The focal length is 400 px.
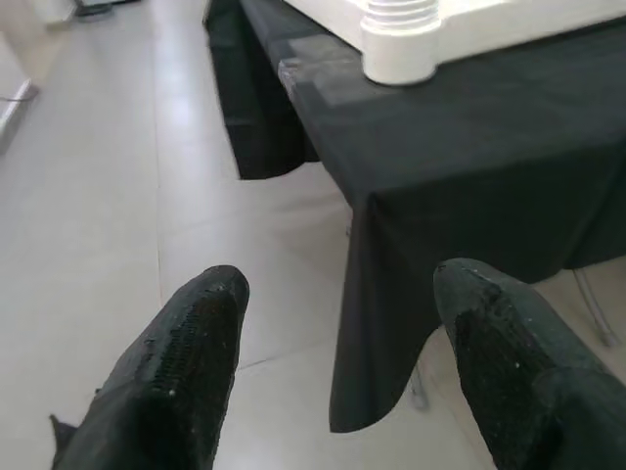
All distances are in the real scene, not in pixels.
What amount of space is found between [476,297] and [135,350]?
65mm

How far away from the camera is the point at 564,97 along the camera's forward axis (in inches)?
10.99

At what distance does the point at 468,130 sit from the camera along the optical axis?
262mm

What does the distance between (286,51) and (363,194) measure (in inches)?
9.19

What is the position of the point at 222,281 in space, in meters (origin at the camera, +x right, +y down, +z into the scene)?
(-0.022, 0.010, 0.088)

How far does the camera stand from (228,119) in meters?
0.975

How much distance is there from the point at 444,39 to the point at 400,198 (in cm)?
14.7

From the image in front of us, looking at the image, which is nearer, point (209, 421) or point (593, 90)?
point (209, 421)

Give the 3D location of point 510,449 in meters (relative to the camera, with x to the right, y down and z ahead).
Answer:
(0.032, 0.036, 0.068)

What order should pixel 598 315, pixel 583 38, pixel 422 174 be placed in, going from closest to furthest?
pixel 422 174
pixel 583 38
pixel 598 315

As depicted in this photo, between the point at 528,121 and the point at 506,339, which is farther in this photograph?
the point at 528,121

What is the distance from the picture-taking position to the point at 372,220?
24.3 centimetres

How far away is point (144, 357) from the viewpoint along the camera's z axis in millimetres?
64

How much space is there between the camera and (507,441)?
0.224ft

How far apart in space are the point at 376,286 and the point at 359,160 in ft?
0.285

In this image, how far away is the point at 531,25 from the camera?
1.027 ft

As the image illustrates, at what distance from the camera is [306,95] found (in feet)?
1.037

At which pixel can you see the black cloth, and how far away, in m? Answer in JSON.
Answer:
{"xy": [391, 323], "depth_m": 0.299}
